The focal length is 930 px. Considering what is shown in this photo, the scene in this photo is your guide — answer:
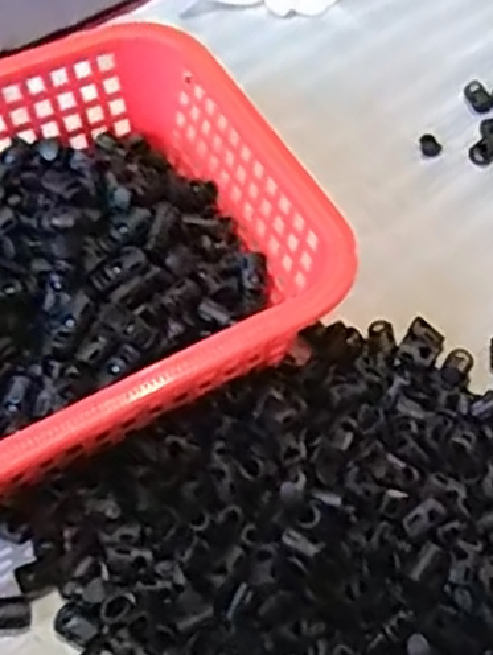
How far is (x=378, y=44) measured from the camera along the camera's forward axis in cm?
62.5

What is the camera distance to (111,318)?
1.441 ft

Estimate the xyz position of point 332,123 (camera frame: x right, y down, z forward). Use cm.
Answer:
(5.4, -12.8, 58.5)

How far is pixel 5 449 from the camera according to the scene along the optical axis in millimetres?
371

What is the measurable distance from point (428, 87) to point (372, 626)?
1.158 ft

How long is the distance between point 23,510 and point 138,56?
0.808 ft

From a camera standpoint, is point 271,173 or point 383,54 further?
point 383,54

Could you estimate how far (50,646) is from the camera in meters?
0.41

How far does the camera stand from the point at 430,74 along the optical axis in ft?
1.98

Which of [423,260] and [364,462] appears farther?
[423,260]

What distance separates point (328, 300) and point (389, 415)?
6.7 cm

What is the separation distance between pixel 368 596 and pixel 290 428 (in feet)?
0.28

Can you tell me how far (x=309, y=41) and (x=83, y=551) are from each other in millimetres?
371

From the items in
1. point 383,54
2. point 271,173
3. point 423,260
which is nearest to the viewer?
point 271,173

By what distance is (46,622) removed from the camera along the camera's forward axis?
42.0cm

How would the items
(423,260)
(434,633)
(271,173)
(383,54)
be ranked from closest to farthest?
(434,633) → (271,173) → (423,260) → (383,54)

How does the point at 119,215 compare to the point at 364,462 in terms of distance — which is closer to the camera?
the point at 364,462

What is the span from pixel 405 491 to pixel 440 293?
140 millimetres

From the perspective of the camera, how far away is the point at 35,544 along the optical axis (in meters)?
0.44

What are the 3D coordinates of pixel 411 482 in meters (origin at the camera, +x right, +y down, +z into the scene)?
(0.075, 0.070, 0.416)

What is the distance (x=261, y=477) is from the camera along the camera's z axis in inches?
16.56

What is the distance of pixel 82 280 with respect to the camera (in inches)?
18.35

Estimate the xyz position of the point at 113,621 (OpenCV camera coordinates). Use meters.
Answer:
(-0.057, 0.126, 0.407)
